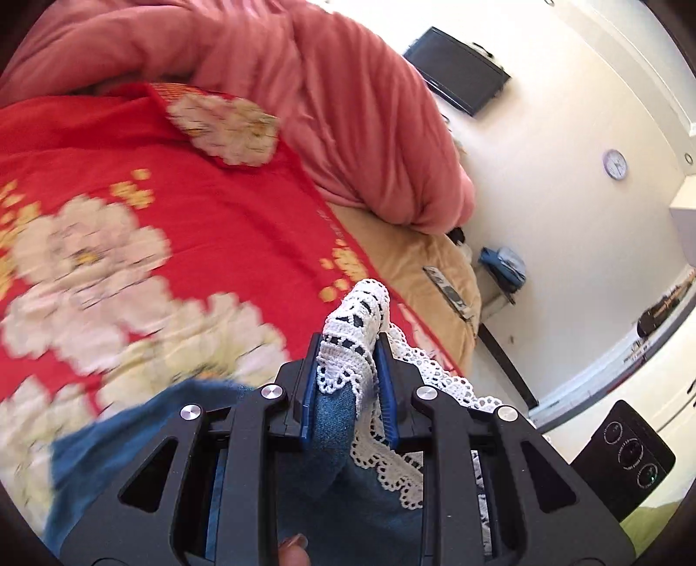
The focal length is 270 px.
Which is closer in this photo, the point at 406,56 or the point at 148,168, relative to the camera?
the point at 148,168

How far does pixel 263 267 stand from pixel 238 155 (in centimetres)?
16.9

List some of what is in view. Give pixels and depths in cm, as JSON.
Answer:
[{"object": "blue pants", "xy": [334, 440], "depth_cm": 8.4}, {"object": "red flowery blanket", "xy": [208, 227], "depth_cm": 24.8}]

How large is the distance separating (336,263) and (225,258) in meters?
0.146

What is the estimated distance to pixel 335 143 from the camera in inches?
17.44

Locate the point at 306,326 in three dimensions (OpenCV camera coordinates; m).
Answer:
(-0.039, 0.046, 0.254)

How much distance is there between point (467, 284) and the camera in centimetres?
70.4

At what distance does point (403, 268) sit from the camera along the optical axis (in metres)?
0.509

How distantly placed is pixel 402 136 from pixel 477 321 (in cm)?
47.5

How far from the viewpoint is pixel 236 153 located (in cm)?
30.4

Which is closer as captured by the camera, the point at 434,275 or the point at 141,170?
the point at 141,170

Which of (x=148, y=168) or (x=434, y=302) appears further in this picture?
(x=434, y=302)

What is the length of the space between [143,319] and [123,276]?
0.042 m

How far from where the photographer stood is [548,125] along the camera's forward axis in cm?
124.6

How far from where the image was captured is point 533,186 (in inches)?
57.37

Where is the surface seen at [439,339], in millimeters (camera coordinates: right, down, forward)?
(147, 97, 404)

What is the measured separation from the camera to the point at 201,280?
207 mm

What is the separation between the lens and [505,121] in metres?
1.417
